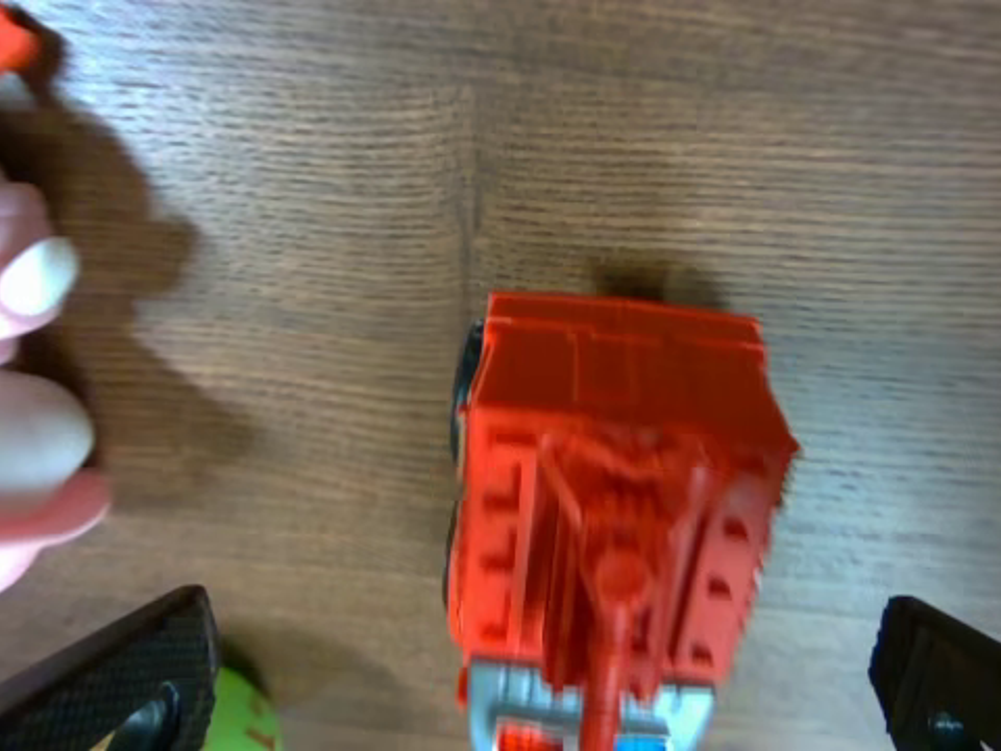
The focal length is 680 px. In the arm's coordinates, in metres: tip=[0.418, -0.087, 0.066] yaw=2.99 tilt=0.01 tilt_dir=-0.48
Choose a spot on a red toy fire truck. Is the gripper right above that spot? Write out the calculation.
Red toy fire truck: pixel (626, 447)
Going straight down, the gripper lands at: (555, 611)
Gap right in the image ≈ 0.009 m
Gap up in the image ≈ 0.027 m
Image right, in the arm's axes = (cos(yaw), sin(yaw)) = (cos(2.99), sin(2.99)) = (-0.989, 0.151)
Image up, in the arm's axes = (-sin(yaw), cos(yaw)) = (-0.151, -0.989)
Move = gap right × image right + gap up × image up = 0.009 × (-0.989, 0.151) + 0.027 × (-0.151, -0.989) = (-0.013, -0.025) m
Goal = tip + move = (0.418, -0.087) + (-0.013, -0.025) = (0.405, -0.112) m
Length of the move = √((-0.013)² + (-0.025)²) = 0.028 m
Lined up (within 0.02 m)? 0.028 ≥ 0.02, so no
